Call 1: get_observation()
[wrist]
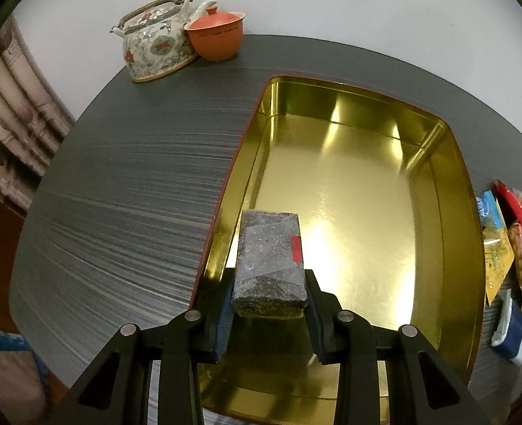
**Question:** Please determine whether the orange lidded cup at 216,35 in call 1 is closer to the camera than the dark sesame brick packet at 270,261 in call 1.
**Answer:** no

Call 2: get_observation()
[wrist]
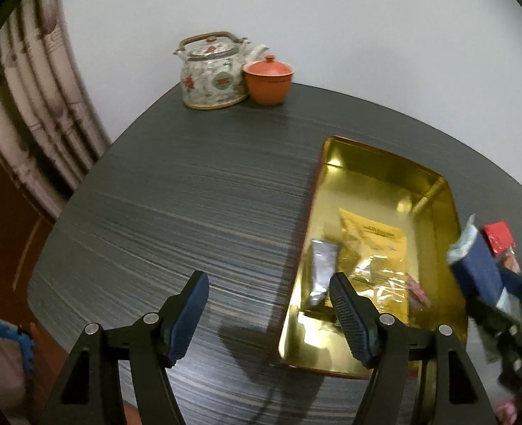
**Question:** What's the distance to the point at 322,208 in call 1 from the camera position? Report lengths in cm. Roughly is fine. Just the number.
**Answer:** 16

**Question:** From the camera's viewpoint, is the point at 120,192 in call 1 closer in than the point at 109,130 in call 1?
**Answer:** yes

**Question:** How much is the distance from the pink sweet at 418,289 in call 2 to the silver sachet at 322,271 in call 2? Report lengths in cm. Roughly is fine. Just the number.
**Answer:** 9

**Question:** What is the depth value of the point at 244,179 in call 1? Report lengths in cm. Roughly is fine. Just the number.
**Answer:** 15

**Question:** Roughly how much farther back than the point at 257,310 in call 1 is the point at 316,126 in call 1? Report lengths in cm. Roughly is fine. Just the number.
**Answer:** 9

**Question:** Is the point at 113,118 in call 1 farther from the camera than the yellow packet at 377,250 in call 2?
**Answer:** yes

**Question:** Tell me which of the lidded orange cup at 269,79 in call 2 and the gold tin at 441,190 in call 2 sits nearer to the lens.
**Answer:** gold tin

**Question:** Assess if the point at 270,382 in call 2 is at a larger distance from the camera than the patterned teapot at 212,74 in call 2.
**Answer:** no

